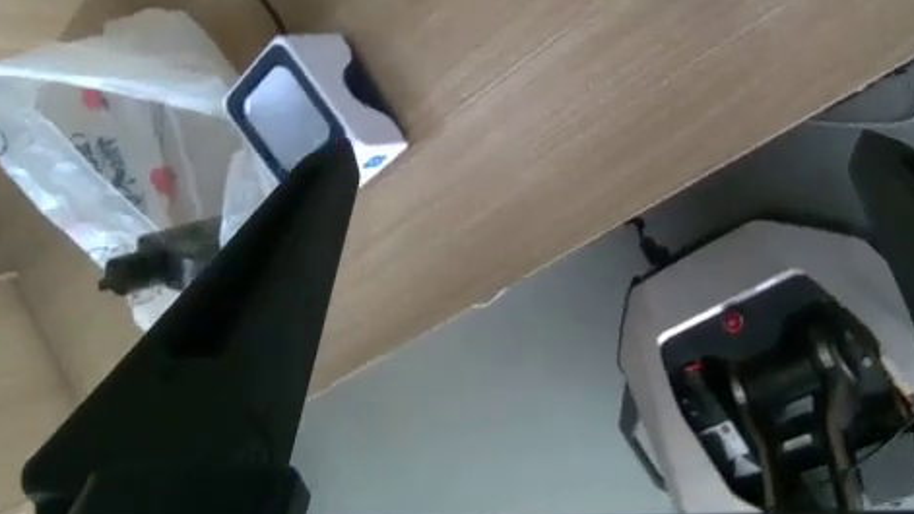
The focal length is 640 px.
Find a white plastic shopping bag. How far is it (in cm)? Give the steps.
Location: (68, 134)
Endpoints: (13, 180), (233, 78)
Span in the image = sqrt((233 - 13)^2 + (180 - 78)^2) = 242 px
Real span ≈ 21.5 cm
Depth = focal length * real span / span in the image = 640 * 21.5 / 242 = 56.9 cm
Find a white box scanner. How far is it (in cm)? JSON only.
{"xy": [311, 105], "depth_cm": 47.8}
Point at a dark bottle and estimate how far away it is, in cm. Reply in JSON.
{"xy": [162, 257], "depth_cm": 52.2}
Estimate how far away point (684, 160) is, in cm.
42.2
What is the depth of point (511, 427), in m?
1.42
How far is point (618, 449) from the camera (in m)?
1.32
